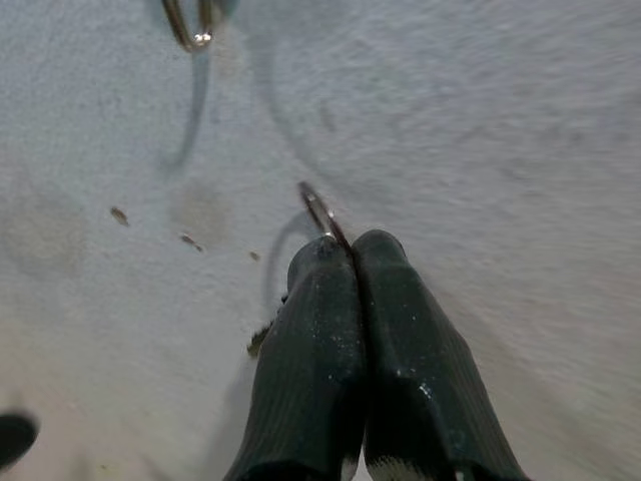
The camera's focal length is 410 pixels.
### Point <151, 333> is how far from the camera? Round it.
around 18 centimetres

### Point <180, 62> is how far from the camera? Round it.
around 11 centimetres

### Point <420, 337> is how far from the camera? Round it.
around 6 centimetres

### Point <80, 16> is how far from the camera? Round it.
around 12 centimetres

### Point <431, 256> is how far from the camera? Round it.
around 10 centimetres

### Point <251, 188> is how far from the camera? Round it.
around 12 centimetres

